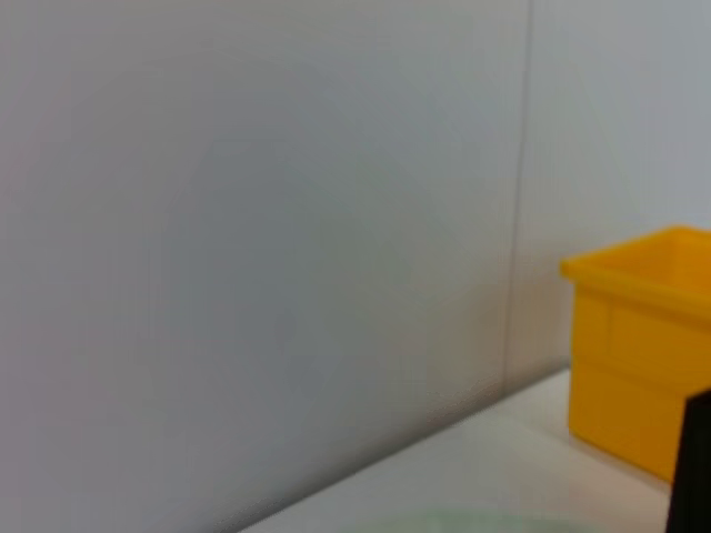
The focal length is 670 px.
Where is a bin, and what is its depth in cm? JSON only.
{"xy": [642, 289], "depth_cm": 37.5}
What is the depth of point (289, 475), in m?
0.399
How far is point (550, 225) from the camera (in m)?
0.500
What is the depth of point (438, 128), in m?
0.404
